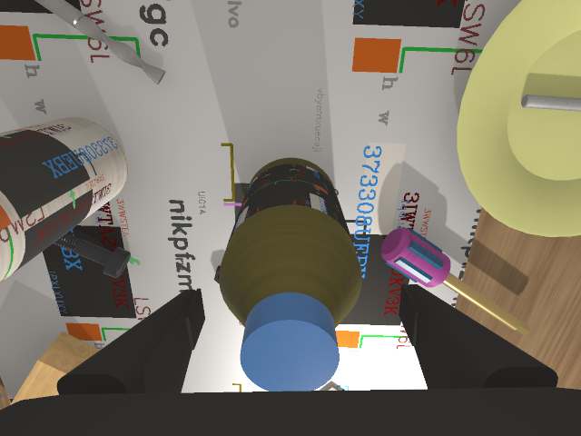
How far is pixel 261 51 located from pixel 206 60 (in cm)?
3.1

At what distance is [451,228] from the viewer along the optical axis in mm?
234

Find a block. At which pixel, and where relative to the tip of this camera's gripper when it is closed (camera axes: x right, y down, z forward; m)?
(54, 367), offset (-0.170, 0.074, 0.117)

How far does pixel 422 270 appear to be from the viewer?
21.7 centimetres

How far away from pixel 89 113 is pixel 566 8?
259mm

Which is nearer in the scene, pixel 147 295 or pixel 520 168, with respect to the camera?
pixel 520 168

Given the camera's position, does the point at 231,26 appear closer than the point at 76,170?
No

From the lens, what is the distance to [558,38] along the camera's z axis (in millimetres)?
184

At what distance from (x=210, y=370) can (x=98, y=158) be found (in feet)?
0.62

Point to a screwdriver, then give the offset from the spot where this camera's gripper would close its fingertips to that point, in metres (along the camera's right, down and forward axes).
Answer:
[436, 271], offset (0.086, 0.002, 0.088)

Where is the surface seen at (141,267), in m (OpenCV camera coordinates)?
(-0.105, 0.035, 0.247)

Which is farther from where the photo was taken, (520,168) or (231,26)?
(520,168)

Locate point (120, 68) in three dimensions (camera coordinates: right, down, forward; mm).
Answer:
(-95, -83, 195)

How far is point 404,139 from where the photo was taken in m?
0.21

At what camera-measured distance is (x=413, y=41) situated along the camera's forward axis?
18.9cm

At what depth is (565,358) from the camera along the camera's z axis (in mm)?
283

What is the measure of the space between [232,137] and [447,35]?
5.12 inches

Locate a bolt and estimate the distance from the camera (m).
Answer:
[97,253], 0.227 m

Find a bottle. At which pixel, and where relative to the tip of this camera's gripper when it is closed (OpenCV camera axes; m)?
[290, 276], offset (-0.004, -0.011, -0.013)

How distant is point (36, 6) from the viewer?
18.3cm

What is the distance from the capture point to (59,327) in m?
0.27

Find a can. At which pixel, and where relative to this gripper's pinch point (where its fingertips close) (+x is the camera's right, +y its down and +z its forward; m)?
[53, 183], offset (-0.104, -0.045, 0.018)
